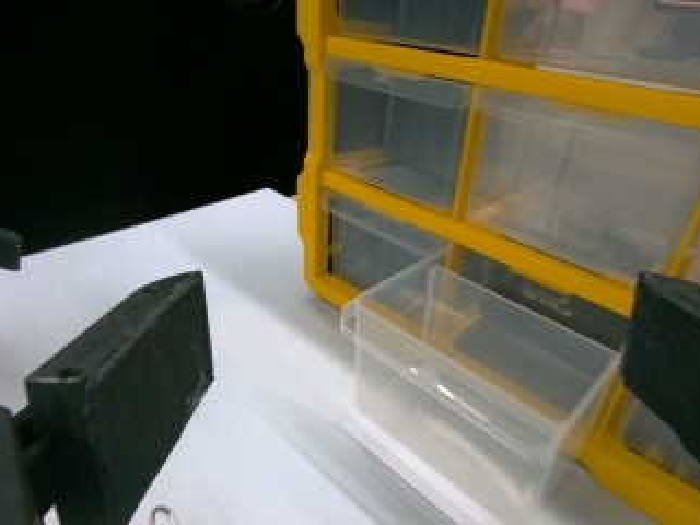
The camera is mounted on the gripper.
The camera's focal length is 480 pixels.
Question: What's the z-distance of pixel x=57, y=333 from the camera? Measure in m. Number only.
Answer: 0.377

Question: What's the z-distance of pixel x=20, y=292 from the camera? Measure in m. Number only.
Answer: 0.421

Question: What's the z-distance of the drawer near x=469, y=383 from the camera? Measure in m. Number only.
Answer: 0.199

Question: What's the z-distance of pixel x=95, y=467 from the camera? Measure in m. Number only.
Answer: 0.062

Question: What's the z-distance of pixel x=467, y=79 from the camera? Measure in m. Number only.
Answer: 0.257

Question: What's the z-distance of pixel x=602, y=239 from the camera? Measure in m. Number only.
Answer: 0.239

